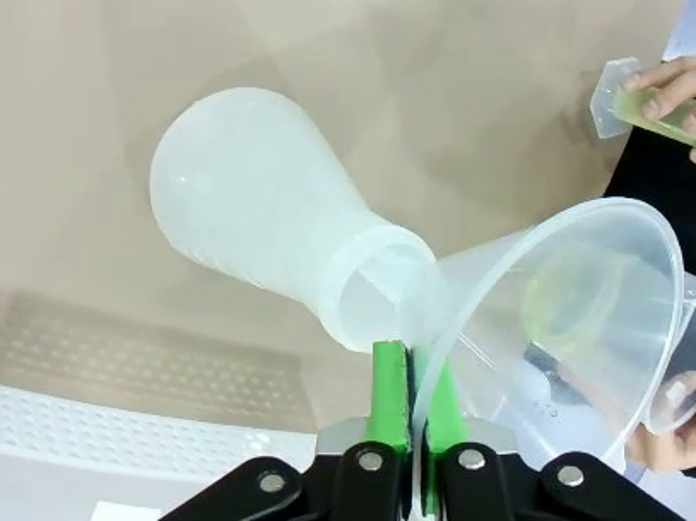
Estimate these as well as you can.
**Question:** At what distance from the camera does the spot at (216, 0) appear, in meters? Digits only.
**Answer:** 0.31

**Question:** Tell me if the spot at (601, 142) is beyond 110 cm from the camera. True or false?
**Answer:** False.

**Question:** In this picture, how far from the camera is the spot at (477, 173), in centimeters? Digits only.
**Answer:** 44

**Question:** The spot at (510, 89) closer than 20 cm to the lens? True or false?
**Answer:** False.

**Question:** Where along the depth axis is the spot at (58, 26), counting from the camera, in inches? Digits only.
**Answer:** 11

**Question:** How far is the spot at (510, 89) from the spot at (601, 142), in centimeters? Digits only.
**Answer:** 13

